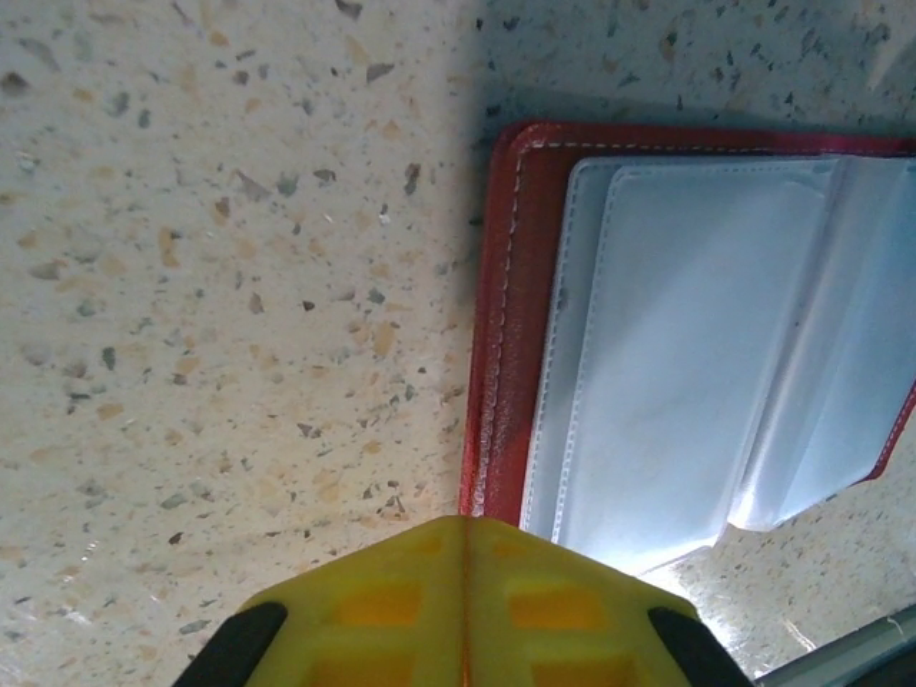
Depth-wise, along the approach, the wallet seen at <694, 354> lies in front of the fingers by 1.1 inches.
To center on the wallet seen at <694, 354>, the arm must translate right.
